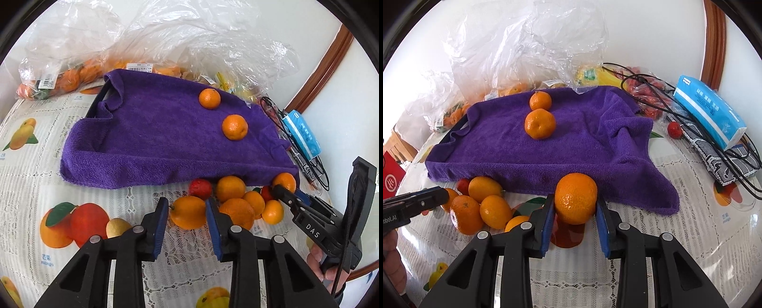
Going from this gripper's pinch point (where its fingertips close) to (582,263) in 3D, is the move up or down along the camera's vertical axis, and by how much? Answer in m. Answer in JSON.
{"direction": "down", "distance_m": 0.049}

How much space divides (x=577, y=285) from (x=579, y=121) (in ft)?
0.697

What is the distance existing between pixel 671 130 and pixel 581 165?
168mm

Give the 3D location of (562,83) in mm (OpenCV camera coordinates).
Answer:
(-27, -168, 283)

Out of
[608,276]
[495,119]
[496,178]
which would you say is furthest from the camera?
[495,119]

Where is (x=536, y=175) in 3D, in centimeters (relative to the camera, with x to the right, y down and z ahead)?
(-3.5, 1.3, 13.1)

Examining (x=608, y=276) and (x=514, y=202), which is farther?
(x=514, y=202)

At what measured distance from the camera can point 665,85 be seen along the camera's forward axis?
0.827ft

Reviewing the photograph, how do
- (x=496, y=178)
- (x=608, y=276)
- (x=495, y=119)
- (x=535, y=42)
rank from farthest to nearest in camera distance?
1. (x=495, y=119)
2. (x=535, y=42)
3. (x=496, y=178)
4. (x=608, y=276)

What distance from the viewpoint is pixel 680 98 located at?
213 millimetres

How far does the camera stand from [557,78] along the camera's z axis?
307 millimetres

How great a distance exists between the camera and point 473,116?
269 mm

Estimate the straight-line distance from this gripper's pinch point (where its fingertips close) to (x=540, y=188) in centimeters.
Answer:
3.8

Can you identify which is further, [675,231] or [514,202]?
[514,202]

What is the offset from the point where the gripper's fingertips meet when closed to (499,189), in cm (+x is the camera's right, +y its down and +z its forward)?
(-8.2, -0.6, 1.1)

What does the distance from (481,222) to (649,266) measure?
0.163m

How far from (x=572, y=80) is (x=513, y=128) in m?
0.128

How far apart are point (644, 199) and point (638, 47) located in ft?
1.303

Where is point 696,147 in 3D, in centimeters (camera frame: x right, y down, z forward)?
(17.9, -2.0, 16.0)

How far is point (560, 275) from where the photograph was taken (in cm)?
9.4

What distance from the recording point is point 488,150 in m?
0.204

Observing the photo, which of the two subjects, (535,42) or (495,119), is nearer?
(535,42)

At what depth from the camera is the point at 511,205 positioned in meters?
0.143

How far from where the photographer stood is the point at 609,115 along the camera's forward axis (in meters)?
0.185

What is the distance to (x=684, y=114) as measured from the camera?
19.8 centimetres

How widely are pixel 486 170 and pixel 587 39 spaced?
0.797 ft

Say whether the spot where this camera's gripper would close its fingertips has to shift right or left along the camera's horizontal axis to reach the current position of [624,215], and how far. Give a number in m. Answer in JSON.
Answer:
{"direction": "right", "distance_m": 0.045}
